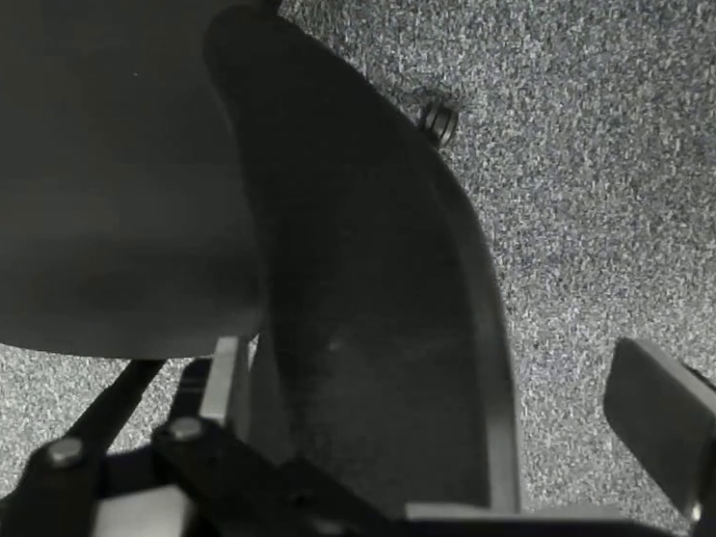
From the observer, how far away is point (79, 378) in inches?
54.21

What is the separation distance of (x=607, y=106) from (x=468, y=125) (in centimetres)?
20.7

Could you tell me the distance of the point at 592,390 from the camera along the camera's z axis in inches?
51.30

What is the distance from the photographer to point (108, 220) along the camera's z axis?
2.165 ft

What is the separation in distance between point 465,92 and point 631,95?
0.808 feet

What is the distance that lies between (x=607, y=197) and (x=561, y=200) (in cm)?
7.2

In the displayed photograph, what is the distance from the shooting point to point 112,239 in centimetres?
67.2

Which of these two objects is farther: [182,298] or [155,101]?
[182,298]

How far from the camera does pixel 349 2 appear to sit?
3.315 ft

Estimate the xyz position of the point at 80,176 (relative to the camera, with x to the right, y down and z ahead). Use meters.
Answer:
(-0.281, -0.093, 0.645)

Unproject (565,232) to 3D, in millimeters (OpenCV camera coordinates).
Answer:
(348, -60, 1159)

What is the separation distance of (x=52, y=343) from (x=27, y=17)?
358mm

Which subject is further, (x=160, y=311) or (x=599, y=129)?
(x=599, y=129)

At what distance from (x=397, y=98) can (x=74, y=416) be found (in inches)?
39.01

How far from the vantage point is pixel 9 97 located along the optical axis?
61.9 centimetres

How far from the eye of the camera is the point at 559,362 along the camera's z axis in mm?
1278

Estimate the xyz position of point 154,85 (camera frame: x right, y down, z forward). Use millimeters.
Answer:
(-192, -173, 608)

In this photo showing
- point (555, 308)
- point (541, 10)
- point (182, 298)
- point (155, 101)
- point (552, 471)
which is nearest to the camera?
point (155, 101)

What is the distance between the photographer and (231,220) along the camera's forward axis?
0.653 m

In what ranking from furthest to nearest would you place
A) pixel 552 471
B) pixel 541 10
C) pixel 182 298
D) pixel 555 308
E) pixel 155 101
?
pixel 552 471, pixel 555 308, pixel 541 10, pixel 182 298, pixel 155 101

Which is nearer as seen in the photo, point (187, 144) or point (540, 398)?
point (187, 144)

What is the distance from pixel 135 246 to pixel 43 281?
12.5 cm

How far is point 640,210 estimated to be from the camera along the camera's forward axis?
1134 millimetres
